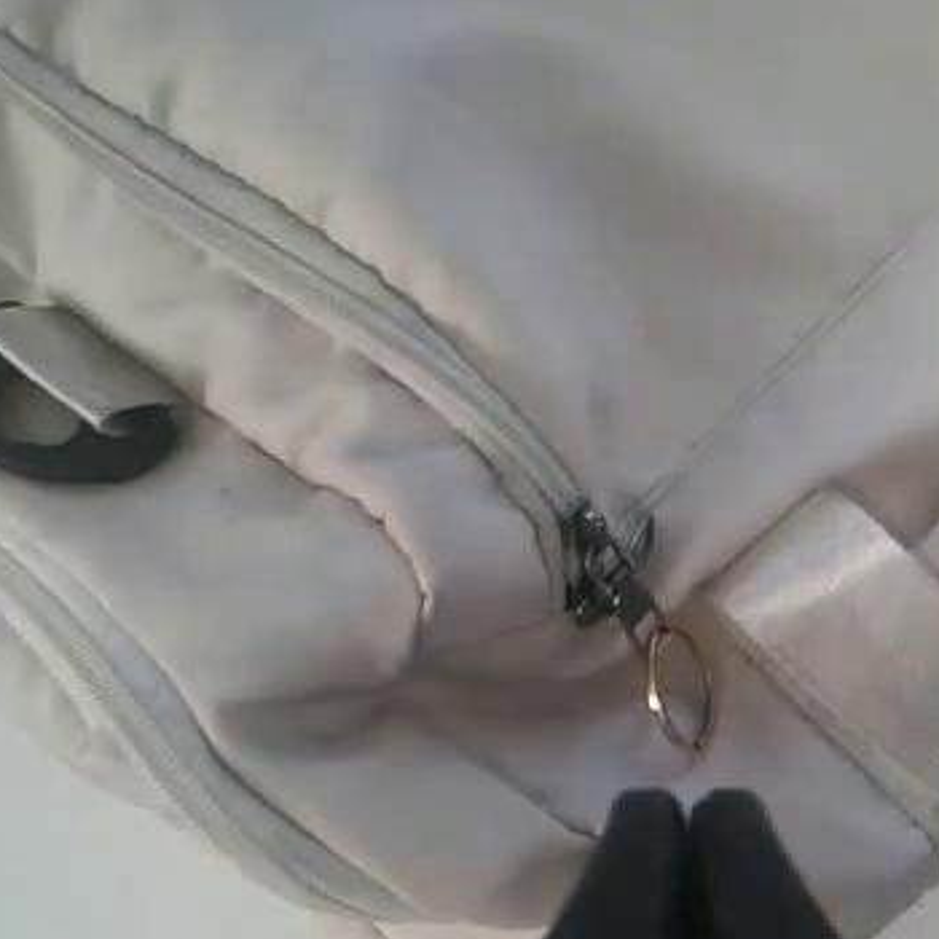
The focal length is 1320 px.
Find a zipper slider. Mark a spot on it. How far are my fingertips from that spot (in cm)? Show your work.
Where the fingertips would meet: pixel (684, 888), depth ≈ 12.0 cm
Zipper slider: pixel (607, 588), depth ≈ 28.2 cm
Forward = object depth - fingertip depth = 28.2 - 12.0 = 16.2 cm
Right of the fingertips ≈ -1.4 cm
Down from the fingertips ≈ -2.1 cm
Straight-line distance = sqrt(forward^2 + right^2 + down^2) = sqrt(16.2^2 + (-1.4)^2 + (-2.1)^2) = 16.4 cm
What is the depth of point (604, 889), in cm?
9.6
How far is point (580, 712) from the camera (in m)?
0.282
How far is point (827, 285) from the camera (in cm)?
35.8
